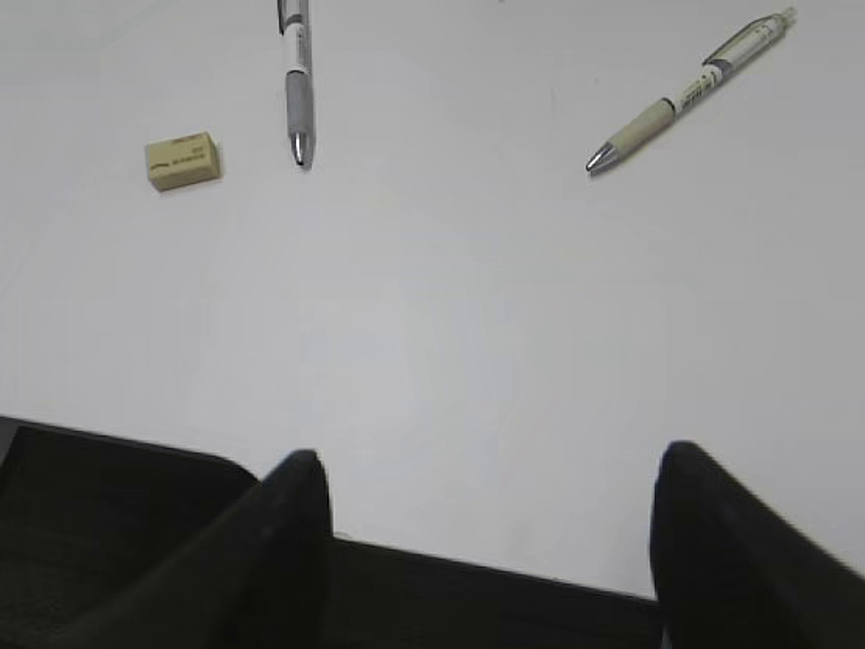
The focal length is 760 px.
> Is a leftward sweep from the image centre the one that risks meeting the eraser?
yes
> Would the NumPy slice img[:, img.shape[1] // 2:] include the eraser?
no
